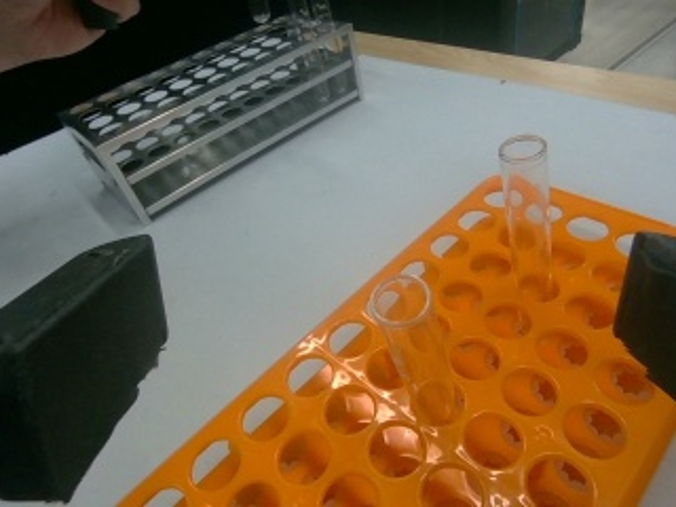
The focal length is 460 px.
- nearer of the spot at pixel (102, 379) and the spot at pixel (341, 429): The spot at pixel (102, 379).
- closer: the spot at pixel (374, 387) or the spot at pixel (66, 372): The spot at pixel (66, 372).
- closest between the spot at pixel (138, 205) and the spot at pixel (404, 417): The spot at pixel (404, 417).
